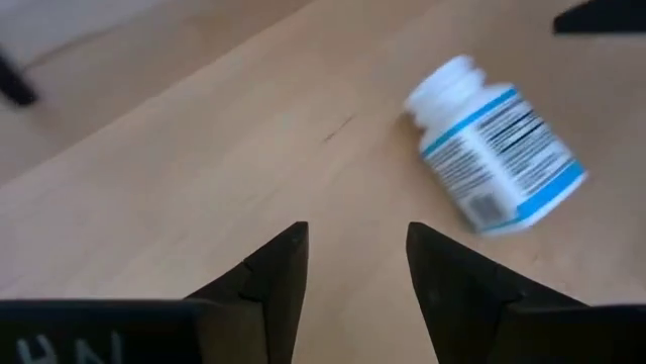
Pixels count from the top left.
Input: How far off is the white bottle at <493, 159> from the hand's fingertips?
Output: About 7.8 centimetres.
